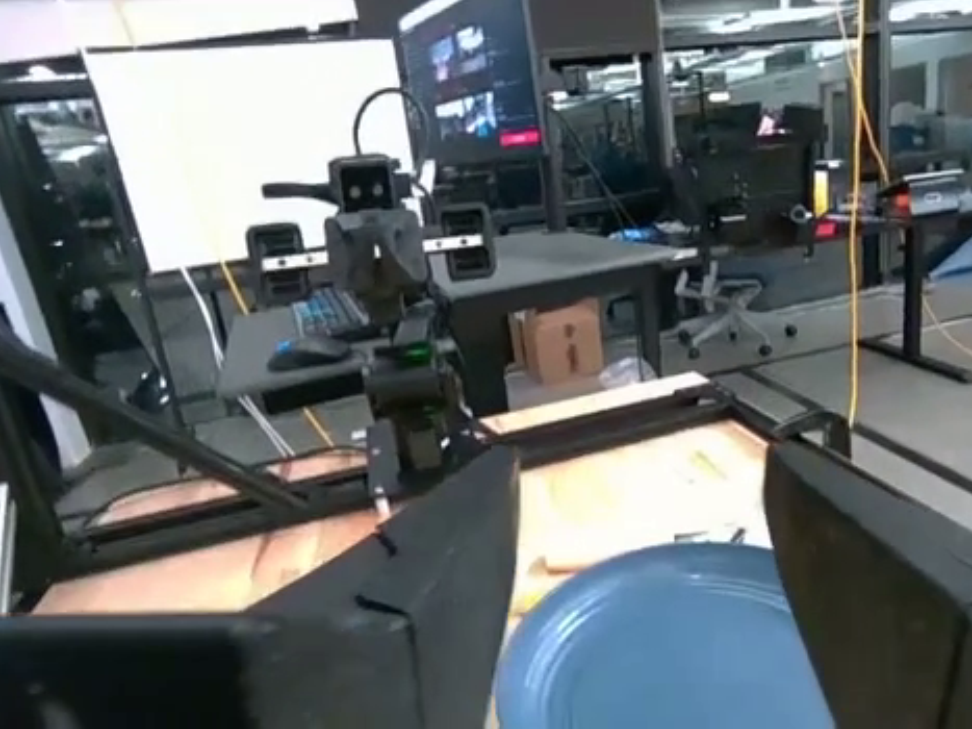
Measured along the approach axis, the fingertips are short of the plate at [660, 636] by 10.8 inches.
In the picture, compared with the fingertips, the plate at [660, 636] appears lower.
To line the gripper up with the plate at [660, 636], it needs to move 1.6 inches right.
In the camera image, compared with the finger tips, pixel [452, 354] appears higher.
